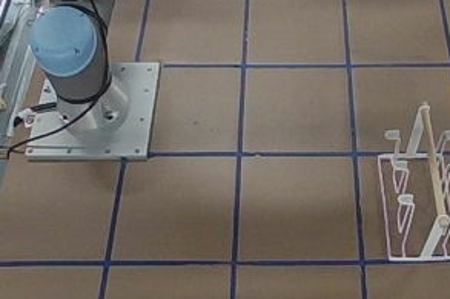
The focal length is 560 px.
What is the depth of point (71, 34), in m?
1.03
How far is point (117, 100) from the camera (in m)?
1.18
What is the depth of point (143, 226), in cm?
110.2
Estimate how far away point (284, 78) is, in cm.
128.0
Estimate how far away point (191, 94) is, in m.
1.26
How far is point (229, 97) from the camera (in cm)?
125.6
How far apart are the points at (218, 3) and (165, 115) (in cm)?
35.1
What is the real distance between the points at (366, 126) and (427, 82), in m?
0.19
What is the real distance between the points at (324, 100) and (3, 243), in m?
0.71
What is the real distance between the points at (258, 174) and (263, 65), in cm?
29.5
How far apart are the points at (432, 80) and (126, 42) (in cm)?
72.1
